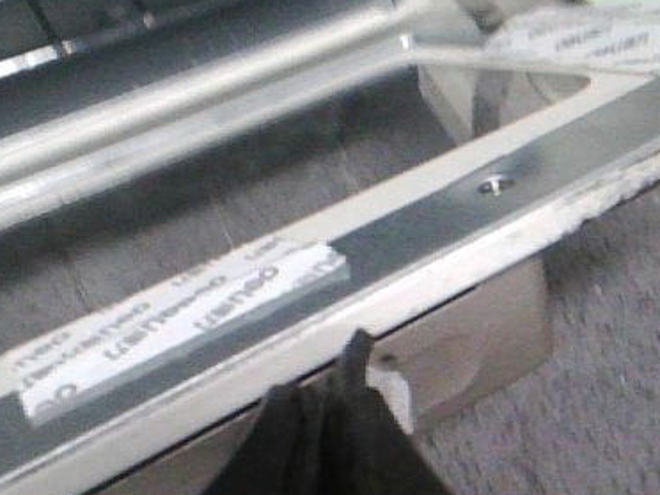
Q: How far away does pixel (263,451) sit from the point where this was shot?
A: 3.9 in, roughly.
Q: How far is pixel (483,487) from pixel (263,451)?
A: Roughly 6.3 in.
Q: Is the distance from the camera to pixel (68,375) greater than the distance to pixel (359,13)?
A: no
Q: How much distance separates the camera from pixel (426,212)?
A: The camera is 6.6 in from pixel (426,212).
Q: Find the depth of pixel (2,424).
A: 5.7 in or so.
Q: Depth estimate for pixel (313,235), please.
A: Somewhere near 6.7 in.
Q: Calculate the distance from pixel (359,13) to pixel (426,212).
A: Roughly 5.4 in in a straight line.
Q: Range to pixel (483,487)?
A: I'd say 9.6 in.
